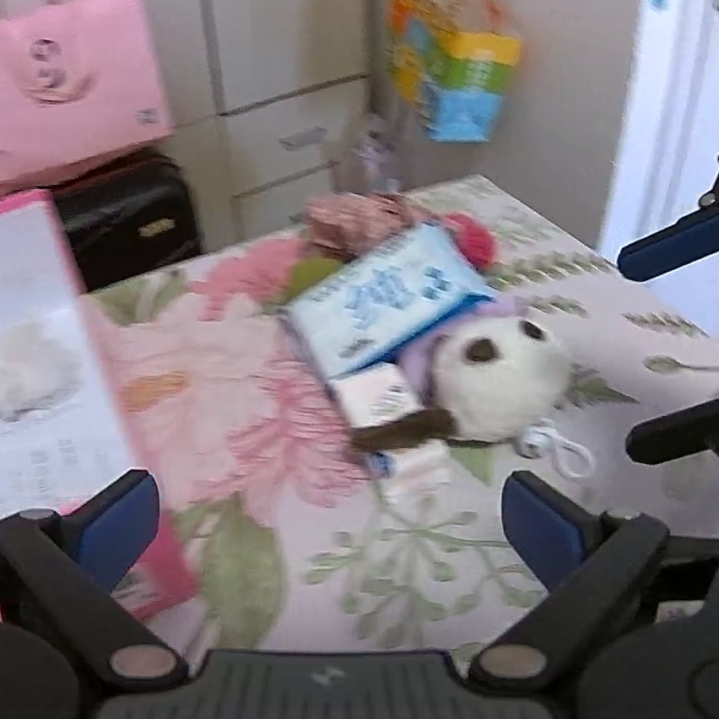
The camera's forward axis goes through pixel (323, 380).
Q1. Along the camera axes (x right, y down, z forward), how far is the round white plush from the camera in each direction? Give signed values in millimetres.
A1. (97, 21, 337)

